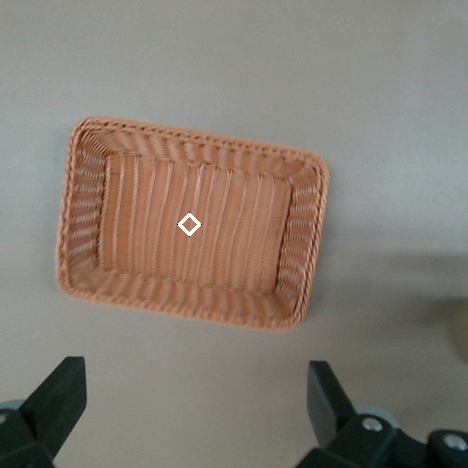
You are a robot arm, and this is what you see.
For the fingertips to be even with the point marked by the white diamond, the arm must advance 398 millimeters.
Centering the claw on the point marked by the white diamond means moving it 37 millimeters left and 47 millimeters up.
